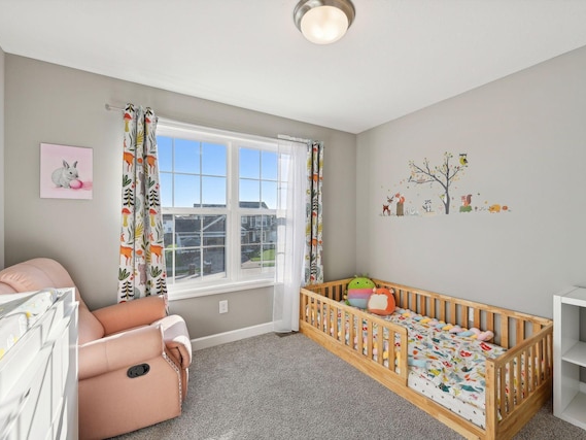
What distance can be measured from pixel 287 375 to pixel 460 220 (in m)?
2.01

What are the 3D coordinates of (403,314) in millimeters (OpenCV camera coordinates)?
(1117, 956, 2794)

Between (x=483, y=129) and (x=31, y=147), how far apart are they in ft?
11.5

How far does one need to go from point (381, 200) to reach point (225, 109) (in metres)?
1.99

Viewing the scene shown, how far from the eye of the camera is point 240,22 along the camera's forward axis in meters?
1.68

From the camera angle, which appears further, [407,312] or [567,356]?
[407,312]

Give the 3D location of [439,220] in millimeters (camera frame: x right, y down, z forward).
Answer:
(1424, 0, 2669)

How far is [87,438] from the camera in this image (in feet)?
5.20

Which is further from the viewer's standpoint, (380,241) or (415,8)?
(380,241)

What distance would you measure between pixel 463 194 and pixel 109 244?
3.06 meters

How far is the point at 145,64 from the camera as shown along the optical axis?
2168 millimetres

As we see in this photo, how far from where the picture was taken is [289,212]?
3.12m

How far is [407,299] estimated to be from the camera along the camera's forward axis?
2.96 m

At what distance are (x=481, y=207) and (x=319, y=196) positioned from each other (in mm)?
1599

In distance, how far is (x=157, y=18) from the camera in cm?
167

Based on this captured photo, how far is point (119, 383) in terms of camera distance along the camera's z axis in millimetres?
1604

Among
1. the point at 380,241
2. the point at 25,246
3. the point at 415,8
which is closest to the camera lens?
the point at 415,8

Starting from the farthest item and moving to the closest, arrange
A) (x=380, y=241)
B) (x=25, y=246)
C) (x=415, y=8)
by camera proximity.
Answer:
(x=380, y=241) → (x=25, y=246) → (x=415, y=8)

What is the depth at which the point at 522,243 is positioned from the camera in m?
2.09

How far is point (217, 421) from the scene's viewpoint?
5.82ft

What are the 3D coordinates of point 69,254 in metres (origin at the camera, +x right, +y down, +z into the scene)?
(-1.69, 0.26, 2.23)

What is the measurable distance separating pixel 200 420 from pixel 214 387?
1.09 feet

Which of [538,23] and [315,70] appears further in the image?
[315,70]
